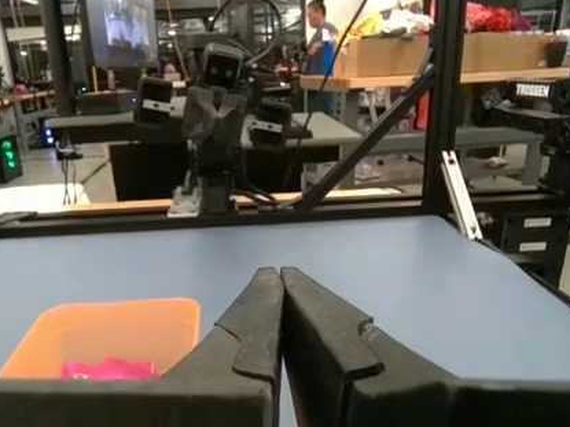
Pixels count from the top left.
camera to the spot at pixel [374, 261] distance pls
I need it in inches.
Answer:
23.1 in
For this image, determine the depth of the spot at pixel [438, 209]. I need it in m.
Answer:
0.761 m
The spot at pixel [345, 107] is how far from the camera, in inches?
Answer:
95.8 in
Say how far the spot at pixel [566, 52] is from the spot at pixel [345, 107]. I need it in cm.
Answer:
110.5 cm
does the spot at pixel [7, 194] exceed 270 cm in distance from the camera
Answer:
No
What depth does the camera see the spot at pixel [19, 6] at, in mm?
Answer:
4557 mm
